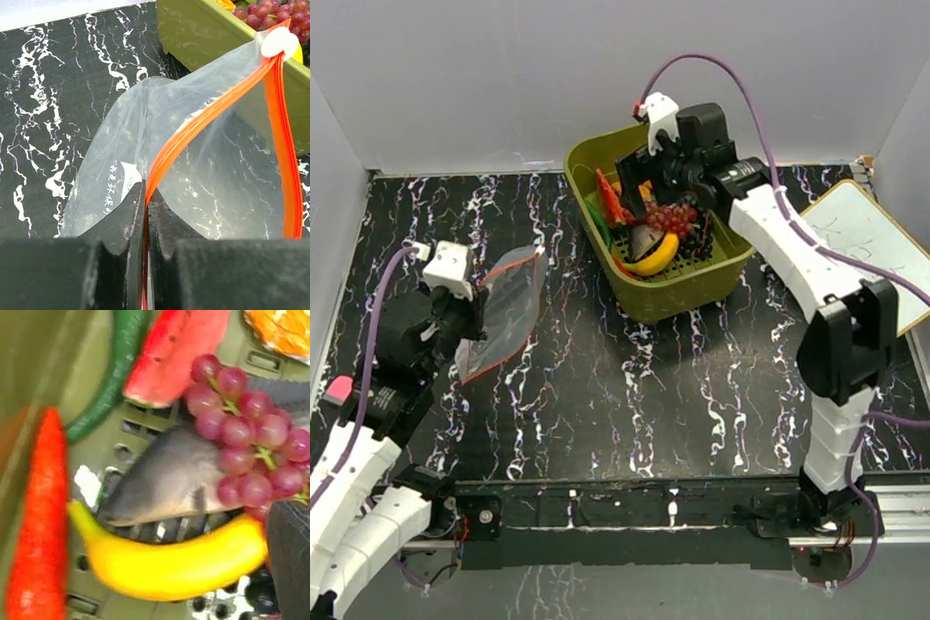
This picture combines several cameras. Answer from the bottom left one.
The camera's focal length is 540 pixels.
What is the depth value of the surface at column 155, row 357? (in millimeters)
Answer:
298 mm
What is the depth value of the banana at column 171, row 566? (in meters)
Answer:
0.316 m
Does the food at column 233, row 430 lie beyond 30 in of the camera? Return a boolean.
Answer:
false
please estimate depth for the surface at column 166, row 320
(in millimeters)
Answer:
302 mm
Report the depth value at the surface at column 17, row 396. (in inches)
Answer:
11.6 in
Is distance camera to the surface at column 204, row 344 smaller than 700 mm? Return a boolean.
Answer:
true
